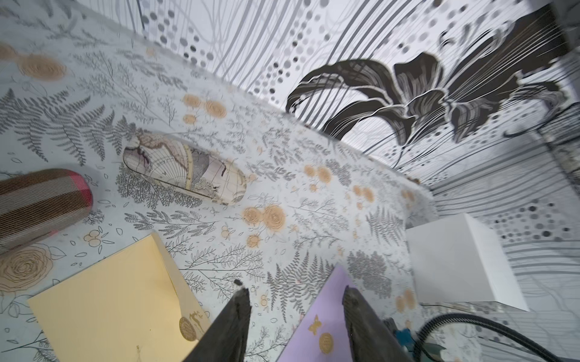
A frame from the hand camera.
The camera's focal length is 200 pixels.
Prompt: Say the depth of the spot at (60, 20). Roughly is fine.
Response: Estimated at 12 in.

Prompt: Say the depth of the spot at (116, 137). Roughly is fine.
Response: Estimated at 11 in.

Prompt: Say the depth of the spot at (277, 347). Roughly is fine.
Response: Estimated at 11 in.

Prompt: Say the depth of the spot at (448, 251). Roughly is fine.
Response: Estimated at 18 in.

